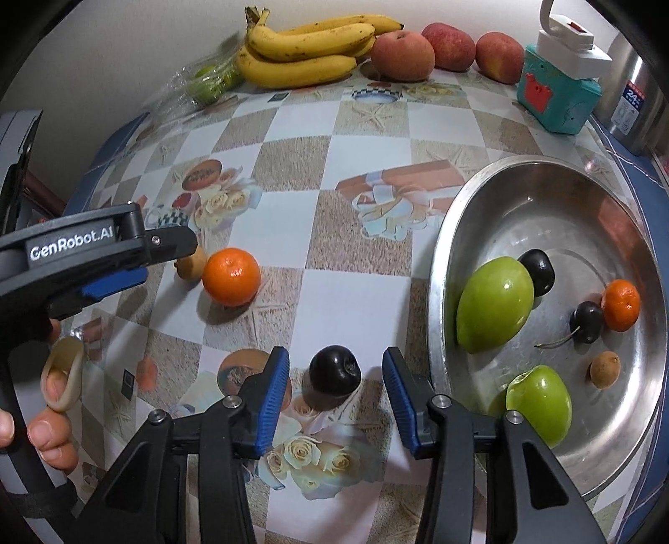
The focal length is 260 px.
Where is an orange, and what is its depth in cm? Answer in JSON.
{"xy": [231, 275], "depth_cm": 13.9}
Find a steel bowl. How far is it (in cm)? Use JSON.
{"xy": [539, 196], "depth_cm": 13.3}
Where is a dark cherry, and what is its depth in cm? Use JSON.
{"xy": [334, 370], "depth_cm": 12.0}
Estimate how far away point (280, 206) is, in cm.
18.0
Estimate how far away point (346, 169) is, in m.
0.178
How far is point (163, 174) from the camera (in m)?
0.236
